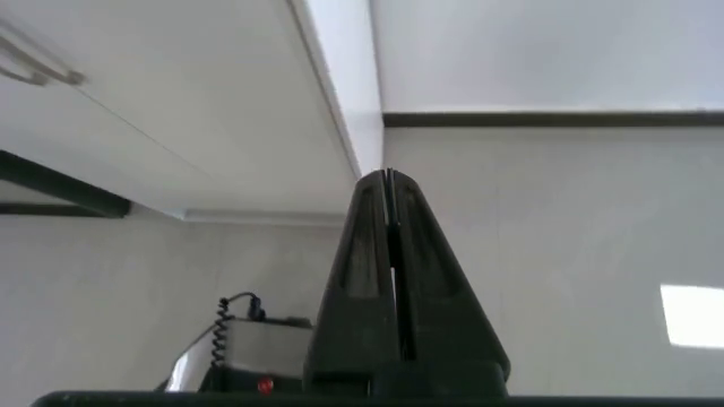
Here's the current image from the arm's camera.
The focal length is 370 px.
### From where this photo was taken, how far away is pixel [310, 222]? Use a full sentence.
The camera sees pixel [310, 222] at a depth of 110.4 cm.

